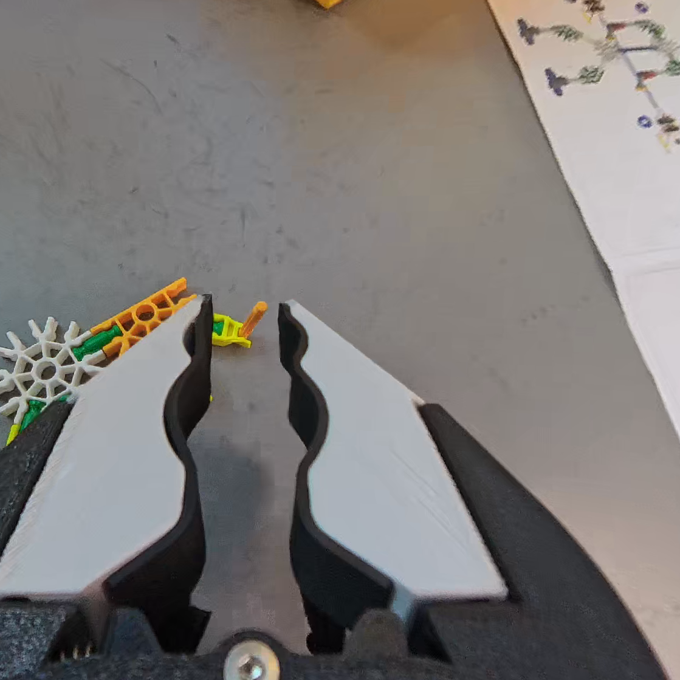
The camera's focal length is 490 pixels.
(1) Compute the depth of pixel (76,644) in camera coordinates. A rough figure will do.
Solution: Around 0.05 metres.
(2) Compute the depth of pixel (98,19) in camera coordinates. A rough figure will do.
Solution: Around 0.20 metres.
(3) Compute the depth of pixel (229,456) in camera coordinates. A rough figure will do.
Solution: Around 0.16 metres.
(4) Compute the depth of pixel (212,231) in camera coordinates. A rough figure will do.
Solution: Around 0.19 metres.
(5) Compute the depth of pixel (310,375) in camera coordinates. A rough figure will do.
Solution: Around 0.10 metres.
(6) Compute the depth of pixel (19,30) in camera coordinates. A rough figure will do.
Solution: Around 0.19 metres.
